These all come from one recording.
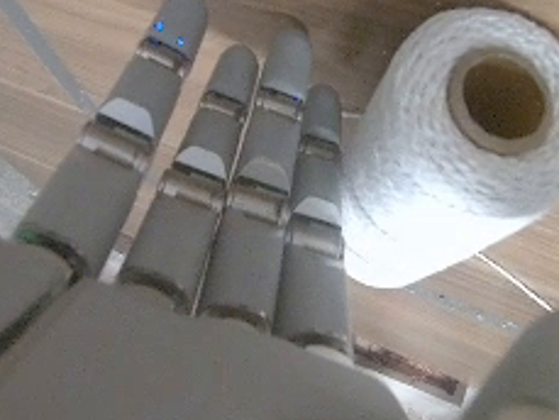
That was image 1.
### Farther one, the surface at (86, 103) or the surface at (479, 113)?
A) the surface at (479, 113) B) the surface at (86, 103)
B)

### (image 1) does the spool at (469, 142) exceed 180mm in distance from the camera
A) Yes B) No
B)

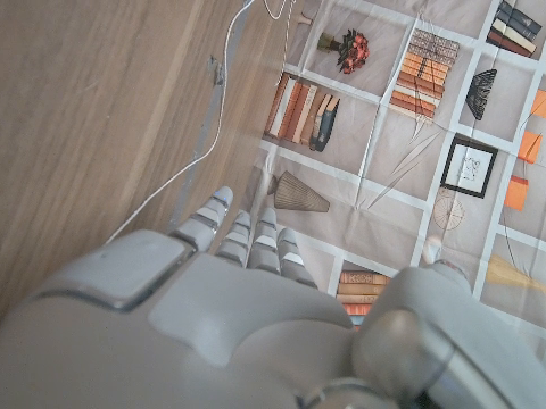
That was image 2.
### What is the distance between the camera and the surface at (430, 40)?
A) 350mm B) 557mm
B)

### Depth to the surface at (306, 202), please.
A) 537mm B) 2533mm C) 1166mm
A)

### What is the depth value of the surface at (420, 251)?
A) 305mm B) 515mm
B)

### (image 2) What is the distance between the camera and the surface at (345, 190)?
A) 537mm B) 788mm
A)

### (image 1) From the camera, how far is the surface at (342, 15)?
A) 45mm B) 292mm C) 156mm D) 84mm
C)

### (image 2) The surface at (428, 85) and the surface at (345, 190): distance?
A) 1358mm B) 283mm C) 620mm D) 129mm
B)

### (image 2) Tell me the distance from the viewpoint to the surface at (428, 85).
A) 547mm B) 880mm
A)

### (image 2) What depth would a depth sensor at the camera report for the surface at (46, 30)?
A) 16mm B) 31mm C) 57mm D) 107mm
D)

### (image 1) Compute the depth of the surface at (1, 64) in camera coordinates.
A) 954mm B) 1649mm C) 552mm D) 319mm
D)

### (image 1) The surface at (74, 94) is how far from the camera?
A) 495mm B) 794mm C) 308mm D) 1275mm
C)

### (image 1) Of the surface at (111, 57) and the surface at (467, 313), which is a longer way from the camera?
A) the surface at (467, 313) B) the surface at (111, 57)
A)

